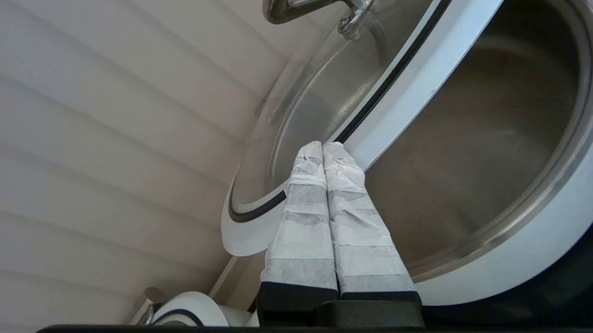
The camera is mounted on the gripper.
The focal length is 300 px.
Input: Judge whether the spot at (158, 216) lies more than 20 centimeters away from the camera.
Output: Yes
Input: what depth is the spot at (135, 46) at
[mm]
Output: Approximately 390 millimeters.
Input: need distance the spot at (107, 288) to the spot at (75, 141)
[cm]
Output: My estimate is 23.4 centimeters.
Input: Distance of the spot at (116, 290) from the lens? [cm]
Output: The camera is 47.0 centimeters from the spot at (116, 290).
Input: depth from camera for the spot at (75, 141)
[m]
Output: That's 0.388 meters.
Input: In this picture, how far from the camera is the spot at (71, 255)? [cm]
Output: Looks like 42.5 centimeters.
